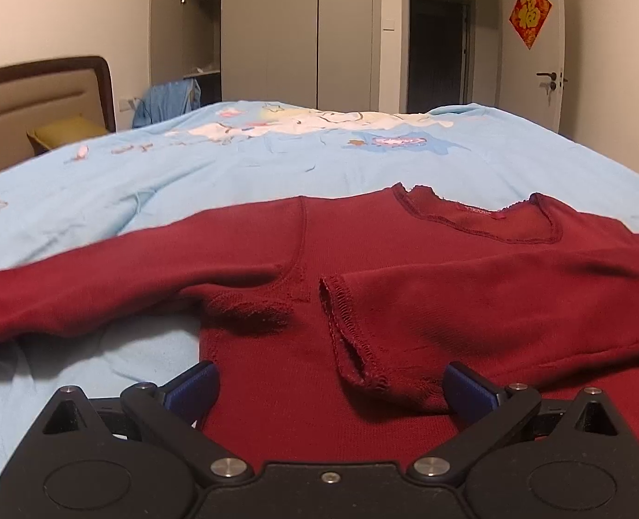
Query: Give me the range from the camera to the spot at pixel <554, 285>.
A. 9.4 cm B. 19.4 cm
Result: B. 19.4 cm
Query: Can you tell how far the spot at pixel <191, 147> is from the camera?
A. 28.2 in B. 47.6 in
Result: A. 28.2 in
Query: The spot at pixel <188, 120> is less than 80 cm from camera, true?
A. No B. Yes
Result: A. No
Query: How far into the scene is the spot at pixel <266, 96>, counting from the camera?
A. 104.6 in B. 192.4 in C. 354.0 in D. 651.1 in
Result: A. 104.6 in
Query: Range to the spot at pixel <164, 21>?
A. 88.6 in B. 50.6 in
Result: A. 88.6 in
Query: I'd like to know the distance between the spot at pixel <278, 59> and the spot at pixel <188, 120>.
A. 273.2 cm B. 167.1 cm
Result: B. 167.1 cm
